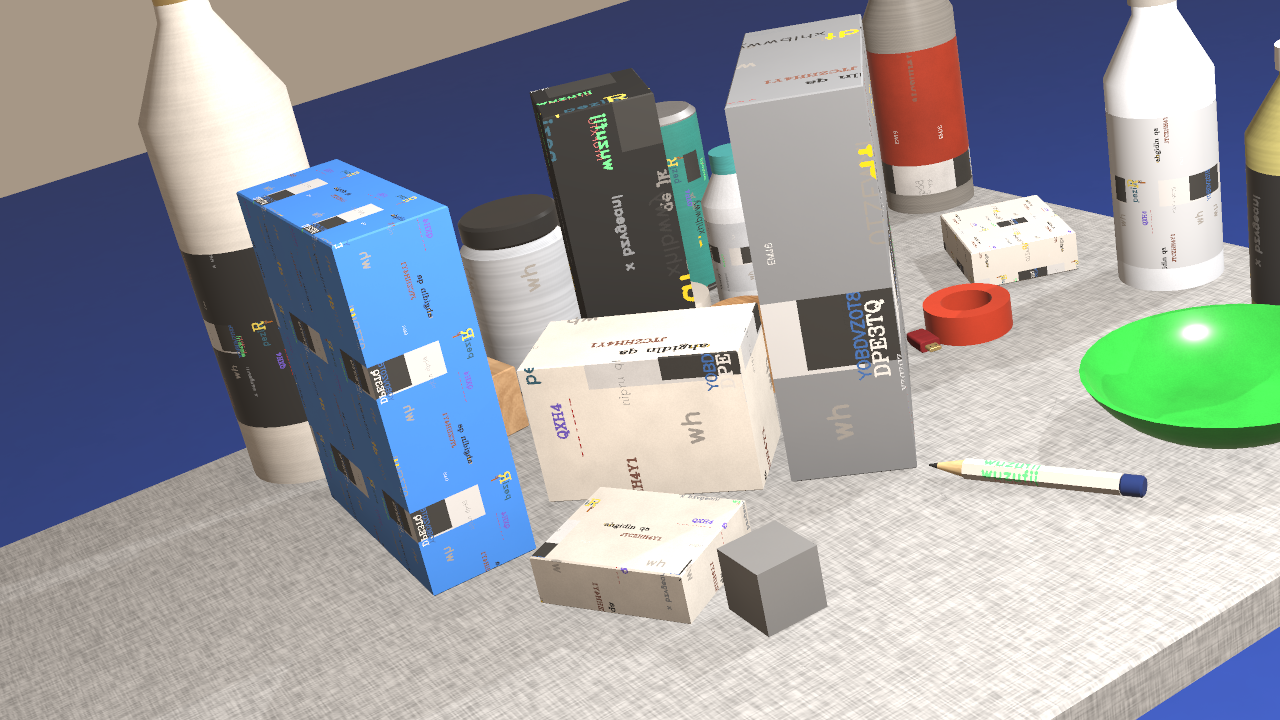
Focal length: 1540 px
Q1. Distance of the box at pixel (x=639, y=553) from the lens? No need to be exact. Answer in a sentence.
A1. Its depth is about 29 in.

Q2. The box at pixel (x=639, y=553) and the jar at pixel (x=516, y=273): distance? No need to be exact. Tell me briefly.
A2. About 11 in apart.

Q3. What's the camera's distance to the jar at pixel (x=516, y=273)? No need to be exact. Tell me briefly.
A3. Roughly 38 in from the viewpoint.

